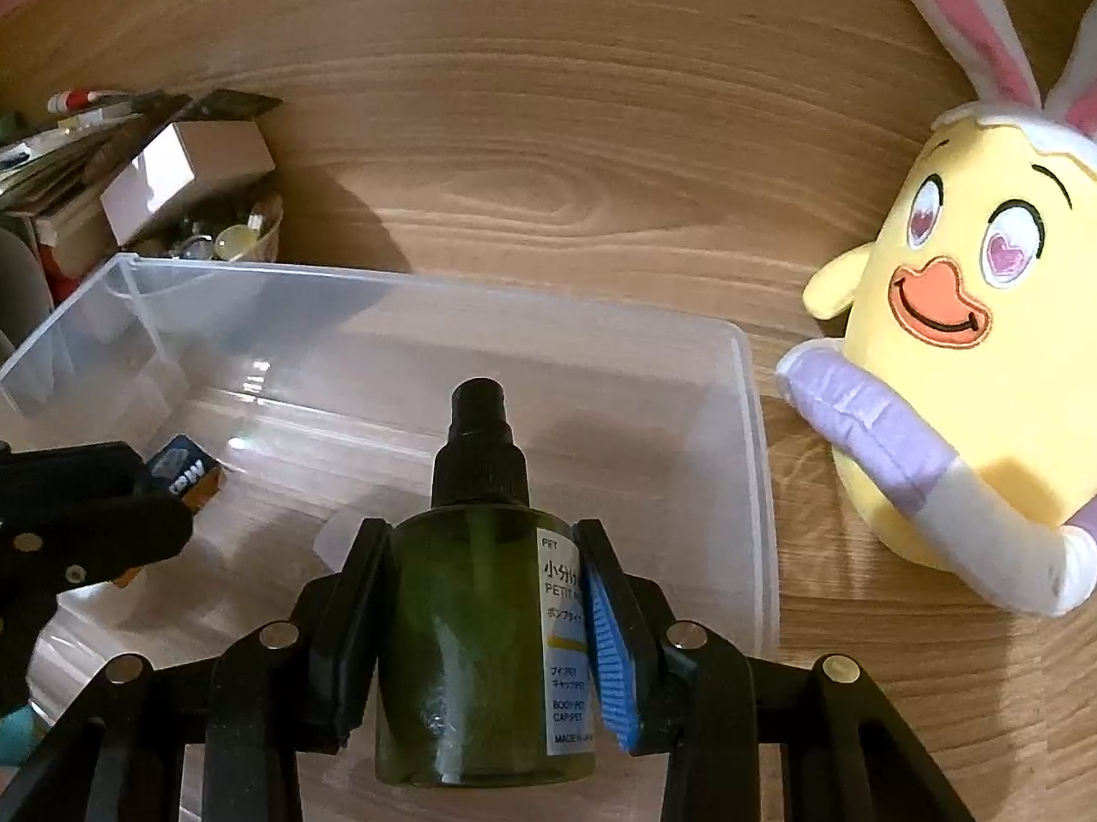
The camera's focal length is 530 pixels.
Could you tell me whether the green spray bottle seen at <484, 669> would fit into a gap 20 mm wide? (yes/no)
no
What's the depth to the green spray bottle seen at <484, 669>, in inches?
3.1 in
